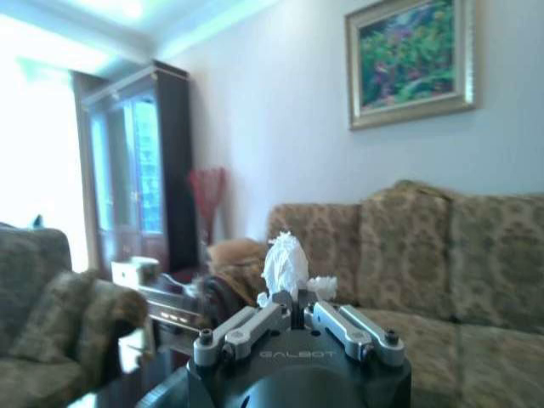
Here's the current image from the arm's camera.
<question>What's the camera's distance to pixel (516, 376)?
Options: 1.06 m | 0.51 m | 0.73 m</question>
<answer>1.06 m</answer>
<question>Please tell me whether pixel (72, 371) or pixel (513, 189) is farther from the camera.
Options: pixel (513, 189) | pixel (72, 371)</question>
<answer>pixel (513, 189)</answer>
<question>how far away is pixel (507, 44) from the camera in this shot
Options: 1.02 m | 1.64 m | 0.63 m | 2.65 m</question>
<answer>1.64 m</answer>
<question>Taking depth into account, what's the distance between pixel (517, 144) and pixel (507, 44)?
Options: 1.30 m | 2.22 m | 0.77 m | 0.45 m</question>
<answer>0.45 m</answer>
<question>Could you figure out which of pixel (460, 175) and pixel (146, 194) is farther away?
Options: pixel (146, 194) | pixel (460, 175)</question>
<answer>pixel (146, 194)</answer>
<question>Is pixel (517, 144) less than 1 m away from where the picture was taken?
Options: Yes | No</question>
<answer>No</answer>
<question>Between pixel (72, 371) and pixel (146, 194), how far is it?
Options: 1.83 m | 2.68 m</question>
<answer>1.83 m</answer>
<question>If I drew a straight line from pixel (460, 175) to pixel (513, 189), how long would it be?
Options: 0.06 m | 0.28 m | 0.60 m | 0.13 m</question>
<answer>0.28 m</answer>
